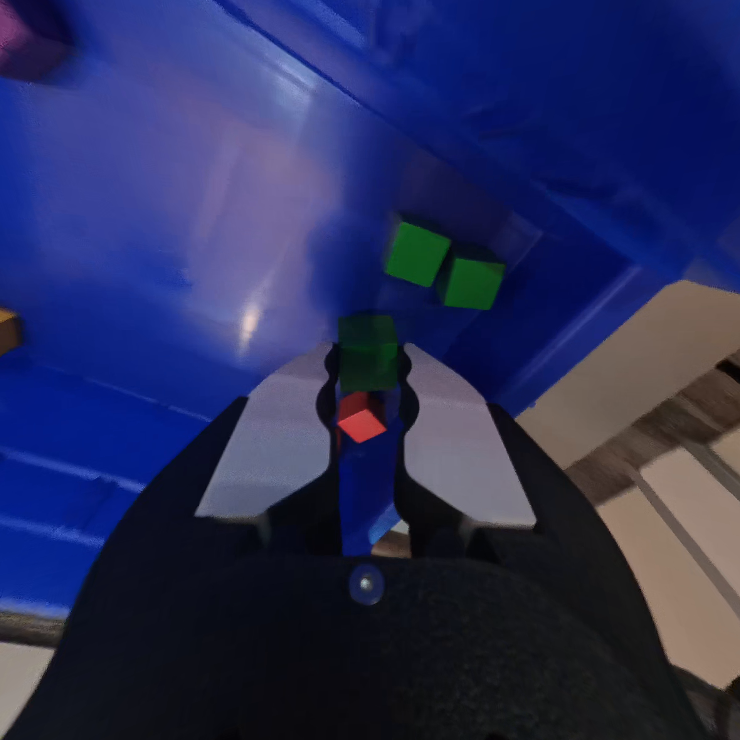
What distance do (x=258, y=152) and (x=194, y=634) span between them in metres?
0.139

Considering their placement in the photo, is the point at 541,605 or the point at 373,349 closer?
the point at 541,605

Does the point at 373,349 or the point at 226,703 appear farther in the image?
the point at 373,349

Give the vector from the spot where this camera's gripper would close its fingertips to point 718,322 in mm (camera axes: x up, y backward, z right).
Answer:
(15, -17, 181)

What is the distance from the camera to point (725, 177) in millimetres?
43

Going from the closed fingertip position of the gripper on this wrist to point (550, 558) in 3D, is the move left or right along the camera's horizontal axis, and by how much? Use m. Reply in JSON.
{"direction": "right", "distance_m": 0.034}

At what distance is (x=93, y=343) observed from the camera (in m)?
0.165

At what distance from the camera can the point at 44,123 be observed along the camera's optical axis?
0.364 ft

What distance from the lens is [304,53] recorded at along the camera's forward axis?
0.099 meters

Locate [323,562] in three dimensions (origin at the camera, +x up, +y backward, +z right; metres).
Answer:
(-0.032, -0.052, -0.008)

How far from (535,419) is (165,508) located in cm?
20.4

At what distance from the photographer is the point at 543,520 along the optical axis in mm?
63

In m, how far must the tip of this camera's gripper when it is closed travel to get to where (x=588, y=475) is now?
1.707

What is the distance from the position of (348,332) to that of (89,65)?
12.2 cm

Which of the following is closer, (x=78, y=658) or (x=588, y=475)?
(x=78, y=658)

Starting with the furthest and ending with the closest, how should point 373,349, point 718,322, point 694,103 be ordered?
point 718,322 → point 373,349 → point 694,103

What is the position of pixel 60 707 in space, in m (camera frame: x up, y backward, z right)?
(-0.043, -0.040, -0.040)

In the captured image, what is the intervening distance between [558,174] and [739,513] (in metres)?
1.722

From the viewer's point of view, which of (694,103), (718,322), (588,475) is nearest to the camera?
(694,103)

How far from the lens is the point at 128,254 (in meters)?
0.138

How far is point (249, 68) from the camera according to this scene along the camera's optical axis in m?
0.103

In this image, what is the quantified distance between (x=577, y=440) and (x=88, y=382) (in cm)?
30.8

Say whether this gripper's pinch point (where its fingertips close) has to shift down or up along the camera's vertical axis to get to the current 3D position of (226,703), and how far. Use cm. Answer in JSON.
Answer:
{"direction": "down", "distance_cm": 5.1}

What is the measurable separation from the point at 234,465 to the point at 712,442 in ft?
6.304

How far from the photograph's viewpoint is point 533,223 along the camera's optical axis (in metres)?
0.127

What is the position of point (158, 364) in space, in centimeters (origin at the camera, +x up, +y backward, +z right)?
(0.3, -17.3, -11.7)

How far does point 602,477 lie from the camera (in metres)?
1.438
